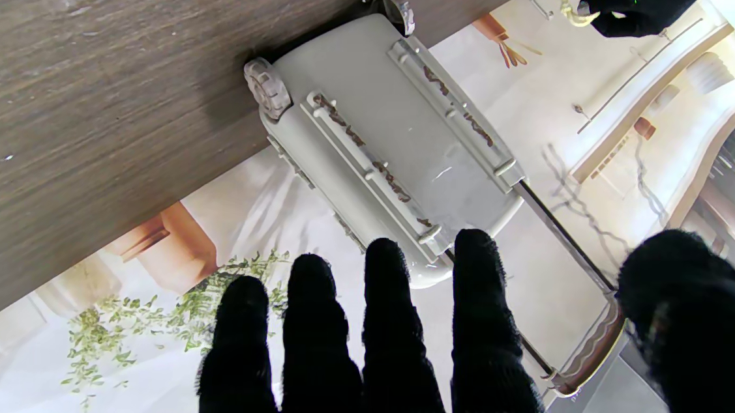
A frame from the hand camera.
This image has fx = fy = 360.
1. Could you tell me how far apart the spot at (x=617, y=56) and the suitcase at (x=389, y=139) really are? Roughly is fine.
730 mm
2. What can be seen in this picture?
A small wheeled case with a long handle, a brown wood-grain surface, black gripper fingers, and a backdrop showing pots, leafy plants and shelves.
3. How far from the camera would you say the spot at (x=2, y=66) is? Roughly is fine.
196 mm
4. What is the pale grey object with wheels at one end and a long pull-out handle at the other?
A small toy-like suitcase
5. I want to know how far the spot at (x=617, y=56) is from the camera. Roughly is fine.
775 mm
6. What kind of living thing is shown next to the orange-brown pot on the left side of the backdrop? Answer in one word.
Plant
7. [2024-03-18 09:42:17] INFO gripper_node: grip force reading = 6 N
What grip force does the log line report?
The log line reports a grip force of 6 N.
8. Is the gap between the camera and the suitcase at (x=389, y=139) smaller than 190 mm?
no
